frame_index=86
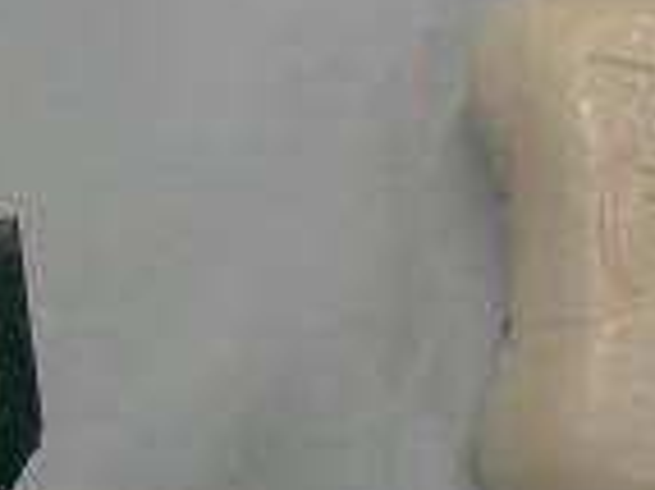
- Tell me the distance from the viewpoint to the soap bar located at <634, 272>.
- 14.3 cm
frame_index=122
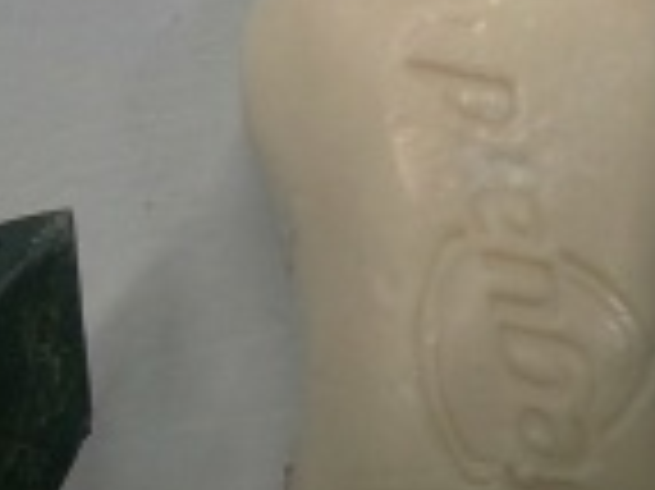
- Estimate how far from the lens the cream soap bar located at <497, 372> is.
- 9.0 cm
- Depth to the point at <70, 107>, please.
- 12.5 cm
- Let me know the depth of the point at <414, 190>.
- 9.3 cm
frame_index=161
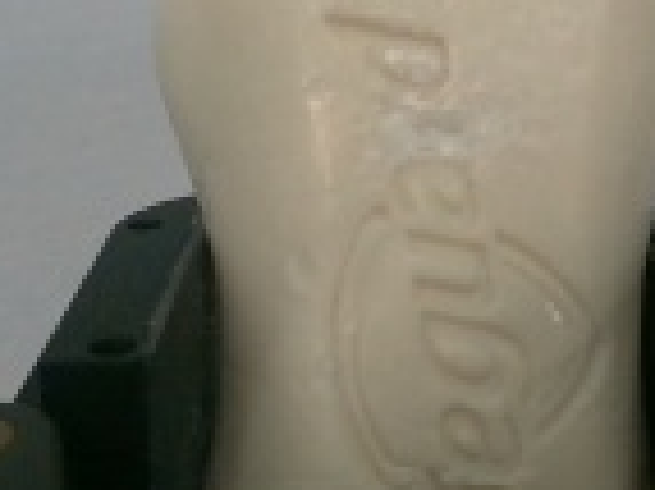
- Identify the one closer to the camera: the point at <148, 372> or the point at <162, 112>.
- the point at <148, 372>
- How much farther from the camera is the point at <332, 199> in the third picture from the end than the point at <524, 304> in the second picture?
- 8.7 cm
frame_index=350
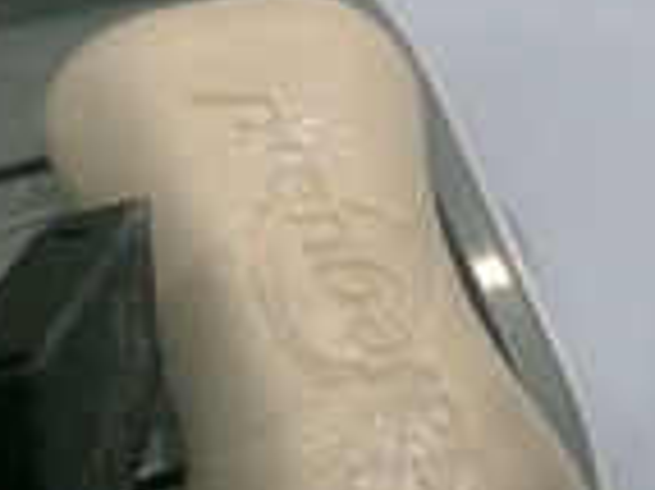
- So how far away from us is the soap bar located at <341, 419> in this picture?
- 12.1 cm
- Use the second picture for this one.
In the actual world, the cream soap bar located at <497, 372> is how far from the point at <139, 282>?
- 5.0 cm
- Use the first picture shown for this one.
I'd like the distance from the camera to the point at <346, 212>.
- 17.8 cm
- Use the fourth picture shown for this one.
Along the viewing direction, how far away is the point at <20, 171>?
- 13.9 cm
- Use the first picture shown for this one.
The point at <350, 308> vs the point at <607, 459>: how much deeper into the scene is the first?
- 3.6 cm
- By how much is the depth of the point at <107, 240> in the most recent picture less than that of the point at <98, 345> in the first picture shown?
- 7.5 cm
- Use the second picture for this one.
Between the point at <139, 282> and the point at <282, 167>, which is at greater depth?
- the point at <139, 282>
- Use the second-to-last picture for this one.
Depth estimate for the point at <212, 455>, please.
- 9.5 cm
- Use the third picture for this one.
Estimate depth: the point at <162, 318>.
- 8.3 cm
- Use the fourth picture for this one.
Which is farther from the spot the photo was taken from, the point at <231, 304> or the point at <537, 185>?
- the point at <537, 185>
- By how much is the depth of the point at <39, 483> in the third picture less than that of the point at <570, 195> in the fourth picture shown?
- 11.6 cm
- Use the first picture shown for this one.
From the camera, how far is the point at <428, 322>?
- 17.3 cm
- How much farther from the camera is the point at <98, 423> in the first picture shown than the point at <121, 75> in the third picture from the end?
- 4.3 cm
